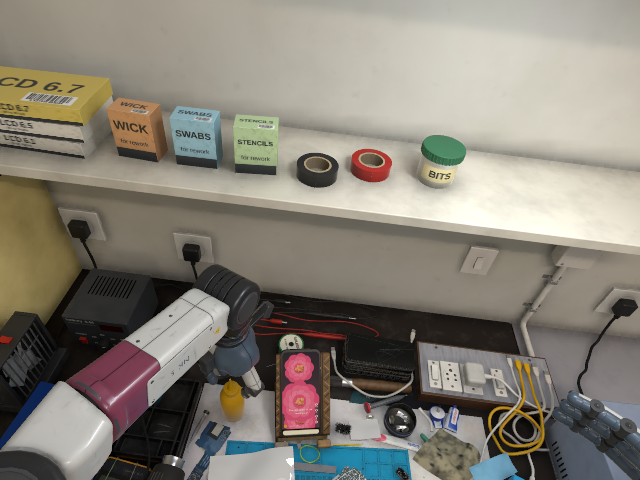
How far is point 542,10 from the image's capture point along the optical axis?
0.575 meters

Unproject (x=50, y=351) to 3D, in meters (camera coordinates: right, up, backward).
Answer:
(-0.542, -0.224, -0.851)

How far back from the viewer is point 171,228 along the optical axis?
3.031ft

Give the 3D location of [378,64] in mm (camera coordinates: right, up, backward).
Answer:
(89, 267, -644)

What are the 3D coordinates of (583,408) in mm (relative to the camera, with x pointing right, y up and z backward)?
(313, -200, -503)

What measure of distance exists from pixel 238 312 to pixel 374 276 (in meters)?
0.488

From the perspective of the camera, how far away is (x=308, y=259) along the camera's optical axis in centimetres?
95.5

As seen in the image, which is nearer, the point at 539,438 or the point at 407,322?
the point at 539,438

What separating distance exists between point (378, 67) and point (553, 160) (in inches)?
13.72

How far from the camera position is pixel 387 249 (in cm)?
91.2

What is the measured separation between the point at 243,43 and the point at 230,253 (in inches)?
18.46

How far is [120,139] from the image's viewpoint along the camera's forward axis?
0.601 m

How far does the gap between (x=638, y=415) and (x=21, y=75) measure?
3.705 ft

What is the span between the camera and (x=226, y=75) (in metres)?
0.676

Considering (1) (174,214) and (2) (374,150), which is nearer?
(2) (374,150)

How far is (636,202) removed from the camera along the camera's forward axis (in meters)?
0.661

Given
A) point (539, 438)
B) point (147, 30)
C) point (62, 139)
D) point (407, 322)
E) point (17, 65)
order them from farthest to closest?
point (407, 322) > point (539, 438) > point (17, 65) > point (147, 30) > point (62, 139)

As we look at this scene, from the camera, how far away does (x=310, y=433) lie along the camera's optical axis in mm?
787

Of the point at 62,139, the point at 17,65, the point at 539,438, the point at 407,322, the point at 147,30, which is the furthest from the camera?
the point at 407,322

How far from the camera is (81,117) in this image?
0.570m

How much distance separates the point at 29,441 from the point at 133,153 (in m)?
0.396

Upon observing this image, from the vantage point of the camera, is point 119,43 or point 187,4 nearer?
point 187,4

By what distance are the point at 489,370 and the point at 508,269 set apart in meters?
0.221
